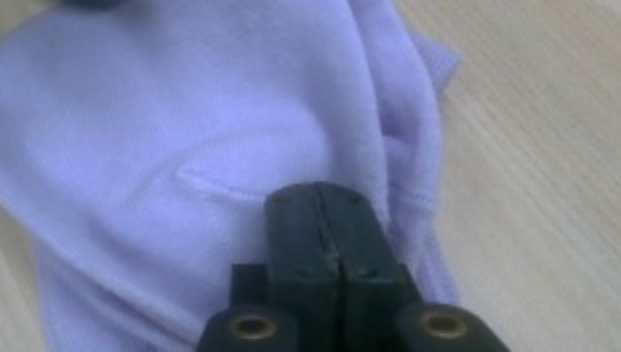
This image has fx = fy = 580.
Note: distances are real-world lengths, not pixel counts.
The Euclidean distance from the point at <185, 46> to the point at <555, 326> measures nine centimetres.
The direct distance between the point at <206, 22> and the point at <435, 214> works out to six centimetres.
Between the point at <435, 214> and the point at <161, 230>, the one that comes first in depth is the point at <161, 230>.
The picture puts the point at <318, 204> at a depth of nine centimetres.
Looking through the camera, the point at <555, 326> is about twelve centimetres away.
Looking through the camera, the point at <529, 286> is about twelve centimetres away.
